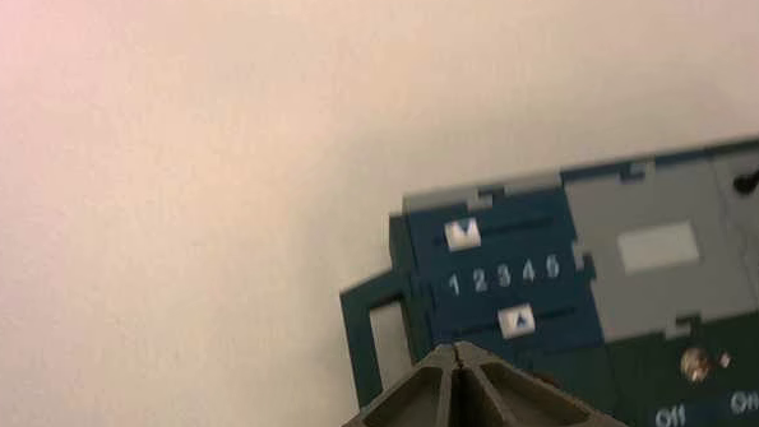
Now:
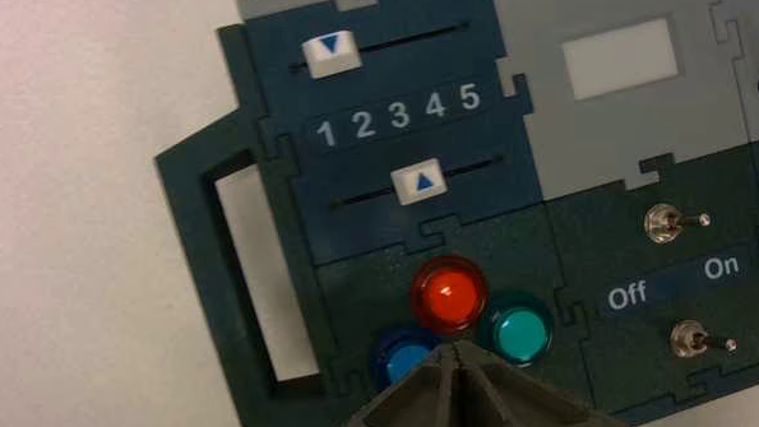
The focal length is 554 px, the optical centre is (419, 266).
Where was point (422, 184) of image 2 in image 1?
[520, 322]
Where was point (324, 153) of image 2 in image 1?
[452, 298]
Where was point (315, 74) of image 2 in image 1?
[451, 248]
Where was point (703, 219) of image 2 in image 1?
[724, 361]
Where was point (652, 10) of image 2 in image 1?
[679, 218]
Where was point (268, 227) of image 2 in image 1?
[390, 353]
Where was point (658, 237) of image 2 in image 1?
[692, 374]
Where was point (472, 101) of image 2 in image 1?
[554, 269]
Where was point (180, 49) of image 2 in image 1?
[342, 224]
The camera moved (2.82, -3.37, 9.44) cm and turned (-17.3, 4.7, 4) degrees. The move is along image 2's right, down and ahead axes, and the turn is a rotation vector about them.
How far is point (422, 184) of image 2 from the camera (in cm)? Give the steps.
Same point in image 1: (520, 322)
Lens distortion: small
Corrected for the turn = (520, 322) rotated by (17.3, -4.7, -4) degrees = (472, 148)
Disparity in x = 472 − 422 = 50 px
Pixels from centre = 472 − 419 = 53 px
Depth = (focal length × move right − pixels from centre × move ahead) ÷ disparity = (554 × 2.82 − 53 × 9.44) ÷ 50 = (1562.28 − 500.32) ÷ 50 = 1061.96 ÷ 50 = 21.2 cm
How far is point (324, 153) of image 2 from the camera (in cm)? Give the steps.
Same point in image 1: (452, 298)
Lens distortion: small
Corrected for the turn = (452, 298) rotated by (17.3, -4.7, -4) degrees = (403, 127)
Disparity in x = 403 − 324 = 79 px
Pixels from centre = 403 − 419 = -16 px
Depth = (focal length × move right − pixels from centre × move ahead) ÷ disparity = (554 × 2.82 − (-16) × 9.44) ÷ 79 = (1562.28 − (-151.04)) ÷ 79 = 1713.32 ÷ 79 = 21.7 cm
